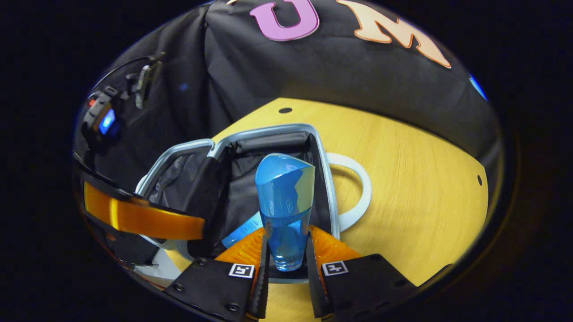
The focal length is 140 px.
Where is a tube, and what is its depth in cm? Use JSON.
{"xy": [244, 230], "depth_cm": 18.7}
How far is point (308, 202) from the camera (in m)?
0.088
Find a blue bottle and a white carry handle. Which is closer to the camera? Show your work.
Blue bottle: at (285, 210), depth: about 8.2 cm
White carry handle: at (367, 189), depth: about 19.3 cm
Compare the depths: 8.2 < 19.3
Closer: blue bottle
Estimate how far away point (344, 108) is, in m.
0.510
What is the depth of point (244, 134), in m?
0.333
